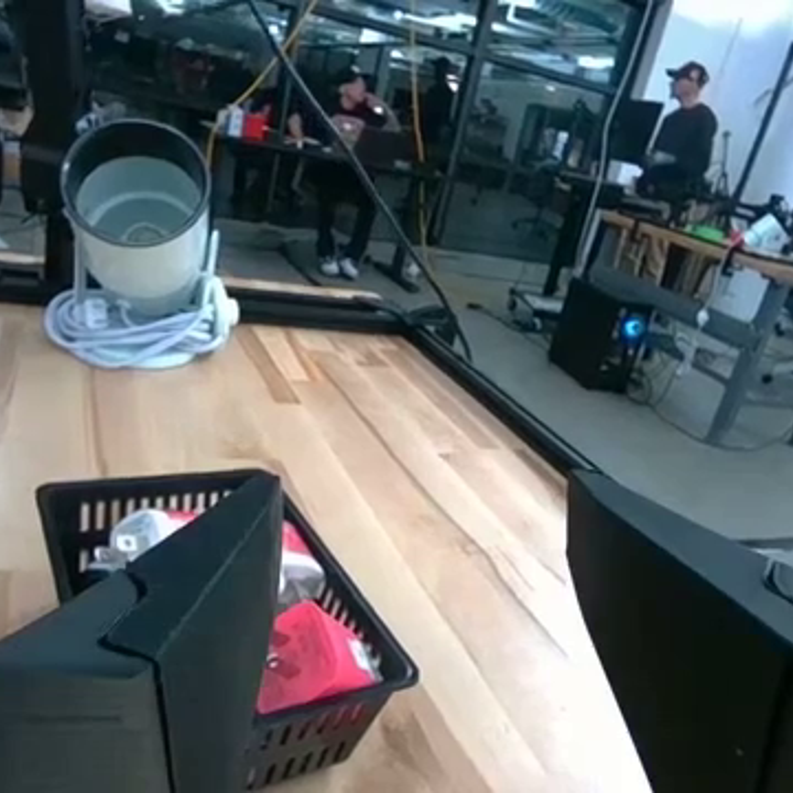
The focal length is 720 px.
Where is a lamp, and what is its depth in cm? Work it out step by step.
Location: (142, 322)
Edge pixels: (140, 122), (140, 366)
Apparent size = 366 - 122 = 244 px
True size ≈ 19.9 cm
Distance = focal length * true size / apparent size = 720 * 19.9 / 244 = 58.7 cm
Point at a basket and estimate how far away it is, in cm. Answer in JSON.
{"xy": [309, 736], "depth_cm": 25.4}
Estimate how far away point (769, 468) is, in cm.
287.3
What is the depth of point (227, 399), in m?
0.58
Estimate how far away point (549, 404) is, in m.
3.08
